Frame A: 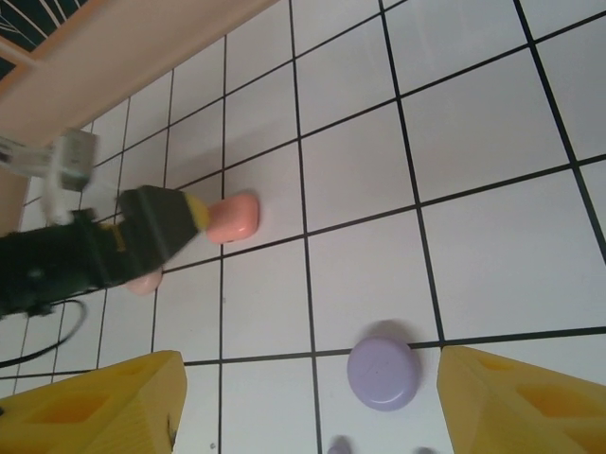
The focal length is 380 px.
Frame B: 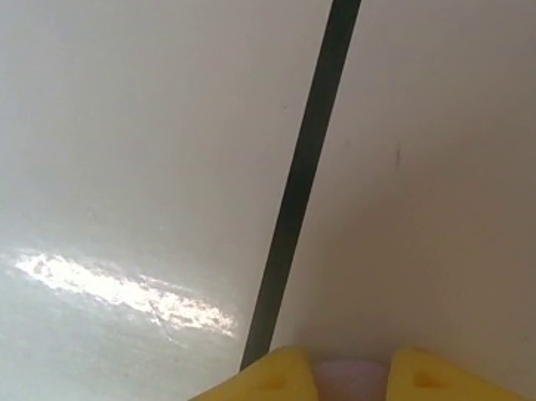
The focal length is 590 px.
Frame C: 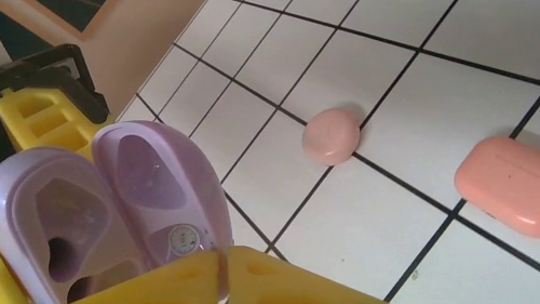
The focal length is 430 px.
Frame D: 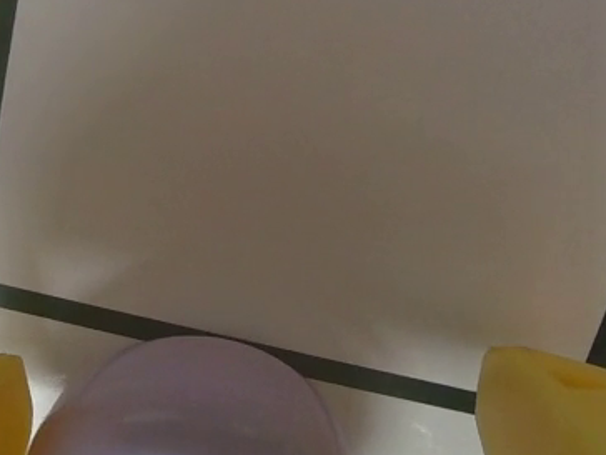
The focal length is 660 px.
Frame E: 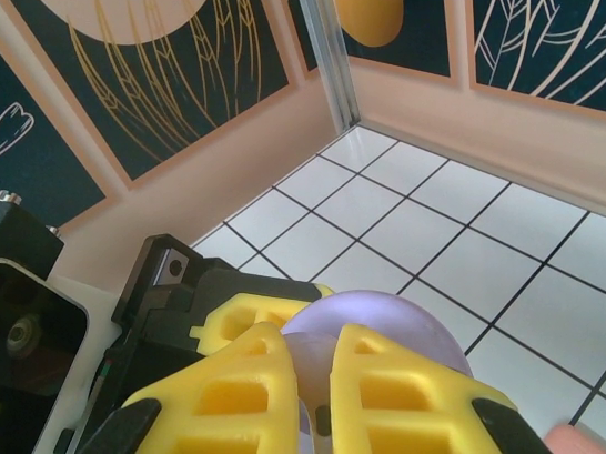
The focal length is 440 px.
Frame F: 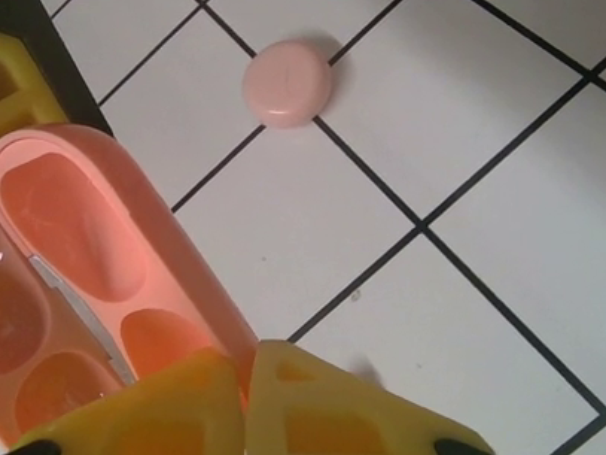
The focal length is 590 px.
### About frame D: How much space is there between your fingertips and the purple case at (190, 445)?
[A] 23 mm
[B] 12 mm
[B]

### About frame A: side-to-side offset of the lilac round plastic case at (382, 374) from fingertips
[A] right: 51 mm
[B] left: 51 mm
[A]

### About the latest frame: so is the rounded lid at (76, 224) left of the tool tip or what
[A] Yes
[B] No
[A]

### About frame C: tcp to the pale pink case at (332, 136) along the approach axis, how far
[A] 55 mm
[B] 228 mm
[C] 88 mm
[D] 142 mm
[B]

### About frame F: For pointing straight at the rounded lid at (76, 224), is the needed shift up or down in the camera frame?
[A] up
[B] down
[A]

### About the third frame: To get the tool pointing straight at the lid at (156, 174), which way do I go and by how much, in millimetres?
left: 15 mm / up: 20 mm

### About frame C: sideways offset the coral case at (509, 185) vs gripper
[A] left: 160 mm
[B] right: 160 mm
[B]

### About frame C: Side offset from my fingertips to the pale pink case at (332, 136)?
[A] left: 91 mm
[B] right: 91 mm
[B]

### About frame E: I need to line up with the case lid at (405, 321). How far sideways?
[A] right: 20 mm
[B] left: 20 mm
[A]

